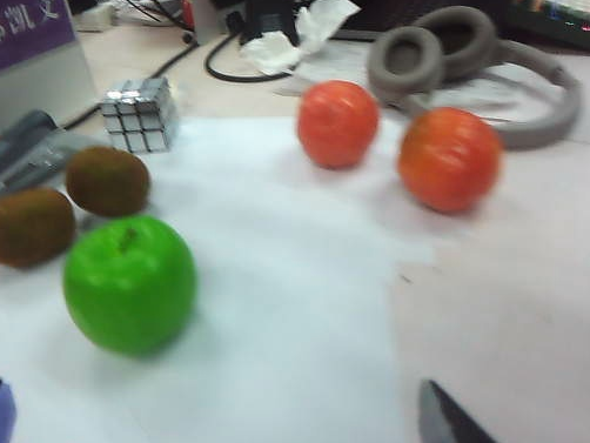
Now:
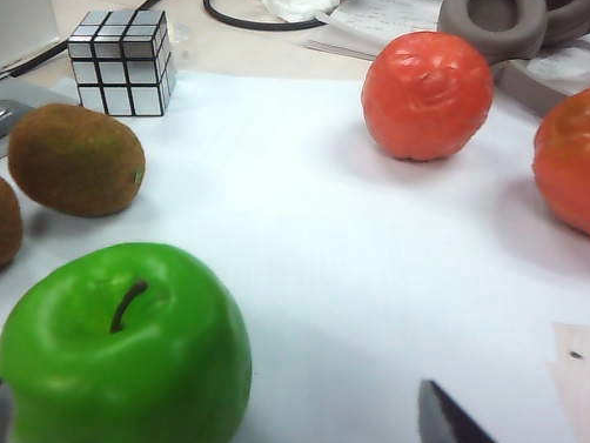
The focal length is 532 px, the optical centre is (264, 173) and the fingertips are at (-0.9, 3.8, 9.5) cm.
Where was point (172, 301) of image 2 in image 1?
[150, 239]
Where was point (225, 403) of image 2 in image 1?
[178, 290]
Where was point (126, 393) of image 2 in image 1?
[125, 281]
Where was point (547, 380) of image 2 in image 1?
[383, 293]
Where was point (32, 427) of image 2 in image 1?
[82, 301]
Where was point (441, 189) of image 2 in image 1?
[347, 186]
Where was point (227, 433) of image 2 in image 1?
[182, 312]
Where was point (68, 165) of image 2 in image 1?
[102, 184]
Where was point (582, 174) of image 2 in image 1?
[419, 170]
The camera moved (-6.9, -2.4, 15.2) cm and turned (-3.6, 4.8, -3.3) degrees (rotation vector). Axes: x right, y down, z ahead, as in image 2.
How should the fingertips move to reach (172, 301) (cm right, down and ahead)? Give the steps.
Same point in image 1: (150, 239)
Lens distortion: small
Corrected for the turn = (150, 239) rotated by (3.6, -4.8, 3.3) degrees = (100, 198)
Parallax in y = 198 − 301 = -103 px
Pixels from centre = 198 − 173 = 25 px
Depth = (focal length × move down − pixels from centre × move ahead) / parallax = (532 × (-2.4) − 25 × 15.2) / (-103) = (-1276.8 − 380) / (-103) = -1656.8 / (-103) = 16.1 cm
Right of the camera = (x − centre x) × depth / focal length = (172 − 264) × 16.1 / 532 = -2.8 cm
Down from the camera = (y − centre y) × depth / focal length = (301 − 173) × 16.1 / 532 = 3.9 cm
Offset = (right, down, depth) − fingertips = (-2.8, 3.9, 16.1) − (-0.9, 3.8, 9.5) = (-1.9, 0.1, 6.6) cm
Between the fingers? no
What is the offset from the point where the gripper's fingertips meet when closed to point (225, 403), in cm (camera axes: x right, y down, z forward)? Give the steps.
Same point in image 1: (178, 290)
Lens distortion: small
Corrected for the turn = (178, 290) rotated by (3.6, -4.8, 3.3) degrees = (127, 251)
Parallax in y = 251 − 403 = -152 px
Pixels from centre = 251 − 173 = 78 px
Depth = (focal length × move down − pixels from centre × move ahead) / parallax = (532 × (-2.4) − 78 × 15.2) / (-152) = (-1276.8 − 1185.6) / (-152) = -2462.4 / (-152) = 16.2 cm
Right of the camera = (x − centre x) × depth / focal length = (225 − 264) × 16.2 / 532 = -1.2 cm
Down from the camera = (y − centre y) × depth / focal length = (403 − 173) × 16.2 / 532 = 7.0 cm
Offset = (right, down, depth) − fingertips = (-1.2, 7.0, 16.2) − (-0.9, 3.8, 9.5) = (-0.3, 3.2, 6.7) cm
Between the fingers? no
